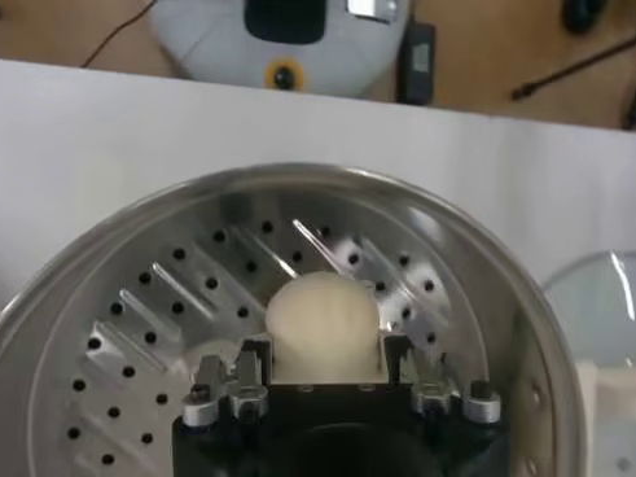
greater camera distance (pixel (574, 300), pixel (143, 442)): pixel (574, 300)
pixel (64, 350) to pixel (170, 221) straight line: 0.09 m
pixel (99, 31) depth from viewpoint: 1.03 m
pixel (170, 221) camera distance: 0.24 m
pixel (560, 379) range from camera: 0.22 m
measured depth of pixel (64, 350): 0.23 m
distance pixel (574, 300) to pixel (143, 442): 0.45 m
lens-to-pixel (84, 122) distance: 0.36 m
